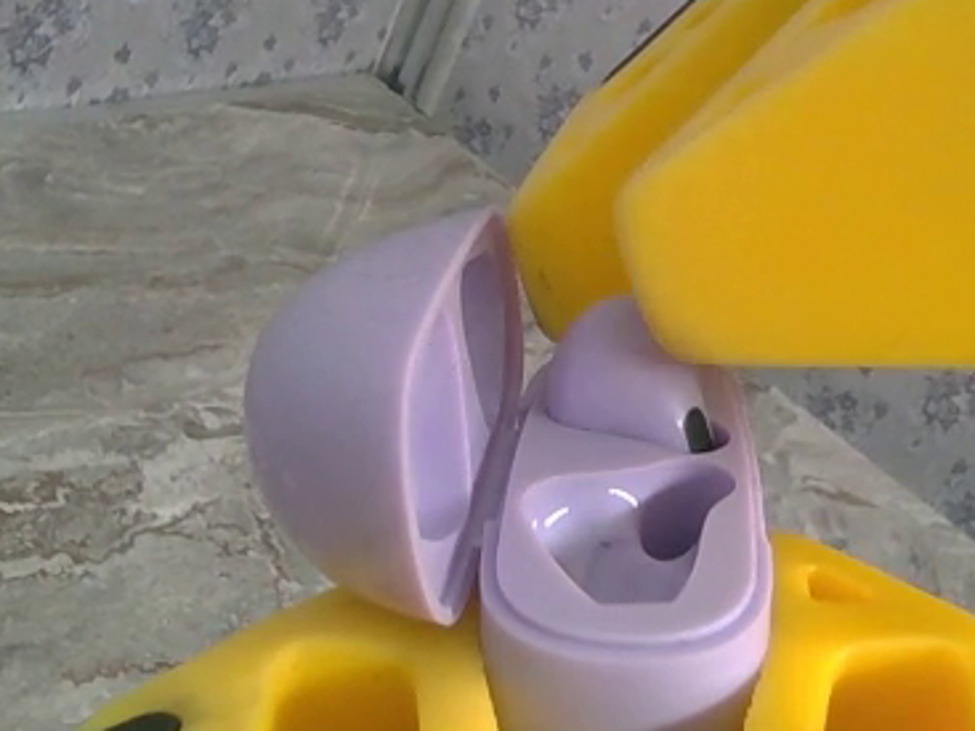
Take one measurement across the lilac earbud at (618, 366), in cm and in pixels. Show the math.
Physical size ≈ 1.3 cm
Opposite edges: (557, 353), (702, 385)
Size in the image = sqrt((702 - 557)^2 + (385 - 353)^2) = 148 px
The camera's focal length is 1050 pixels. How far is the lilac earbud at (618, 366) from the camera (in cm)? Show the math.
Distance from the camera = focal length * physical size / size in the image = 1050 * 1.3 / 148 = 9.2 cm
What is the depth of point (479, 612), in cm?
6.8
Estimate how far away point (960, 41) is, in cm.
7.0
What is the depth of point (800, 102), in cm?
7.5
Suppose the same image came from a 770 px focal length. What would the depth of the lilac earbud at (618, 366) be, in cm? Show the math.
Distance from the camera = focal length * physical size / size in the image = 770 * 1.3 / 148 = 6.8 cm
